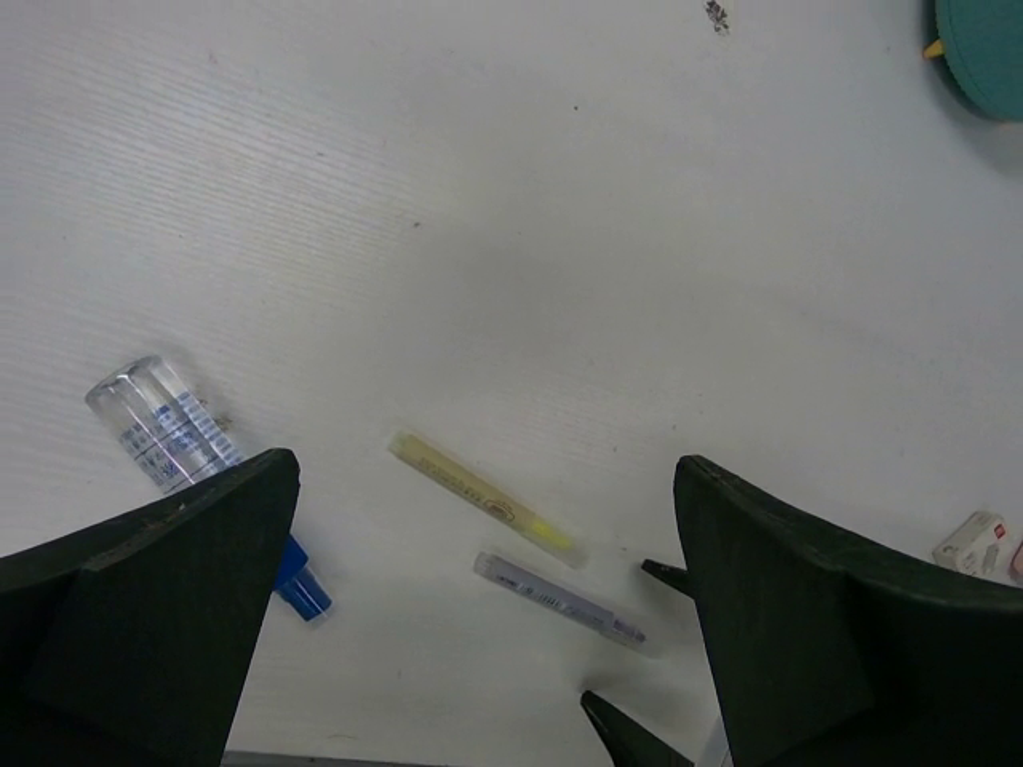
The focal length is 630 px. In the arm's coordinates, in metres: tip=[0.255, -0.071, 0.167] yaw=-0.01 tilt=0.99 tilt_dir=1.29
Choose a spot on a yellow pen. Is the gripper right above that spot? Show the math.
Yellow pen: pixel (409, 448)
Where the gripper would land: (370, 444)
Gap right in the picture ≈ 0.018 m
Gap up in the picture ≈ -0.002 m
Picture right, in the arm's axes = (cos(yaw), sin(yaw)) = (cos(-0.01), sin(-0.01)) = (1.000, -0.010)
Picture up, in the arm's axes = (-sin(yaw), cos(yaw)) = (0.010, 1.000)
Move = gap right × picture right + gap up × picture up = 0.018 × (1.000, -0.010) + (-0.002) × (0.010, 1.000) = (0.018, -0.002) m
New position = tip + move = (0.255, -0.071) + (0.018, -0.002) = (0.273, -0.073) m
Distance to move = √(0.018² + (-0.002)²) = 0.018 m
Lined up (within 0.02 m)? 0.018 < 0.02, so yes
